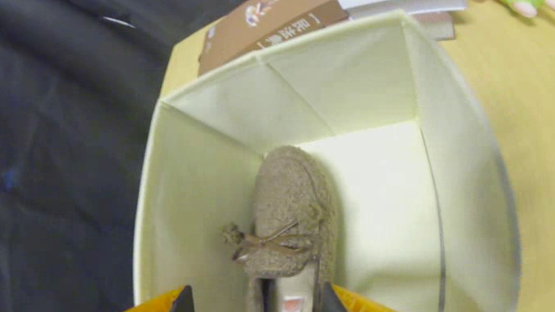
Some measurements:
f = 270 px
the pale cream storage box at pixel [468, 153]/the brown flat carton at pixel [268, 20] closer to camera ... pale cream storage box
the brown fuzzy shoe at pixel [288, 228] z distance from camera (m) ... 0.22
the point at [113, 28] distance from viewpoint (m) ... 0.65
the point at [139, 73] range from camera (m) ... 0.74
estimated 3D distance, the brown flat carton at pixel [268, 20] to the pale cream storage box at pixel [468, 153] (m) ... 0.38
